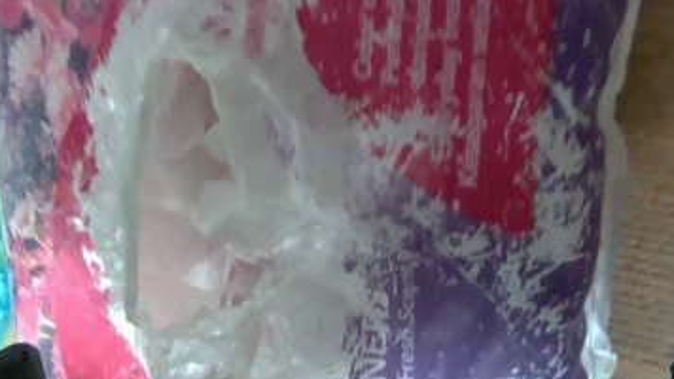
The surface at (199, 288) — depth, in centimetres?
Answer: 11.0
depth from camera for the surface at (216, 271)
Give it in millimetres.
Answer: 108
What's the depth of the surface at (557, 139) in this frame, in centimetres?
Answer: 8.9
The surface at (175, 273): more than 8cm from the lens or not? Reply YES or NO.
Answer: YES
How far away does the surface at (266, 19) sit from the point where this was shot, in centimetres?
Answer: 9.4
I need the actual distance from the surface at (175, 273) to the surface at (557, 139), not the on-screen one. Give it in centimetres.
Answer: 6.9
